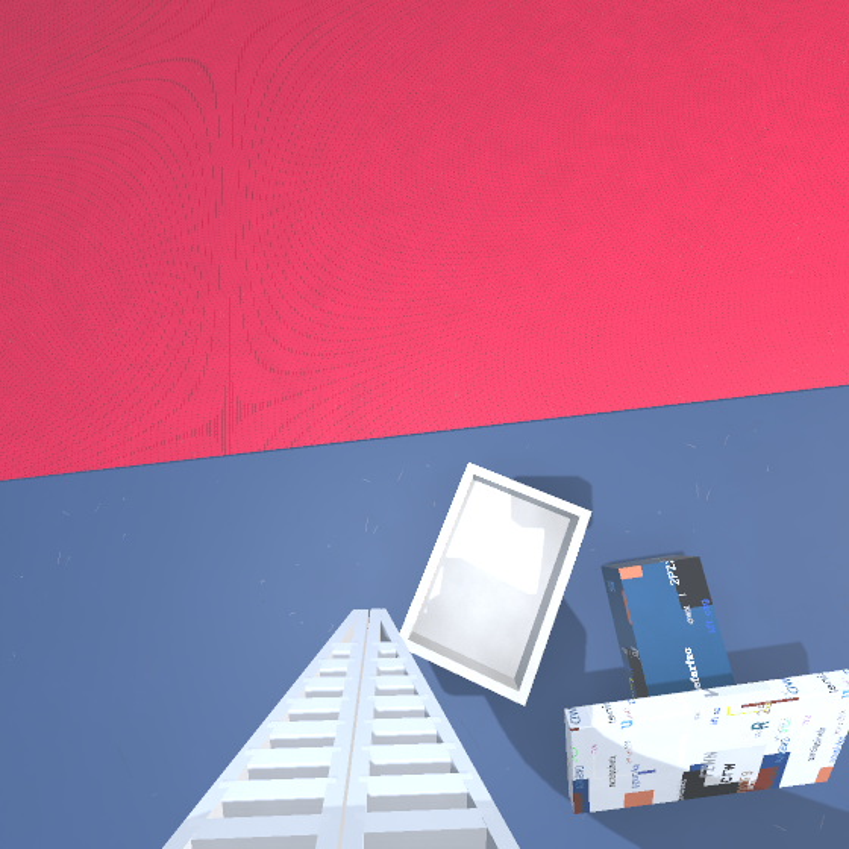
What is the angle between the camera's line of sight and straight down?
14°
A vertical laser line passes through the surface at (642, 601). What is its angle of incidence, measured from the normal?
0°
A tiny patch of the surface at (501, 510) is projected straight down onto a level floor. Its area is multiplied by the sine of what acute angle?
90°
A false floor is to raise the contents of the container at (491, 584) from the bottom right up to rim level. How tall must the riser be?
2.8cm
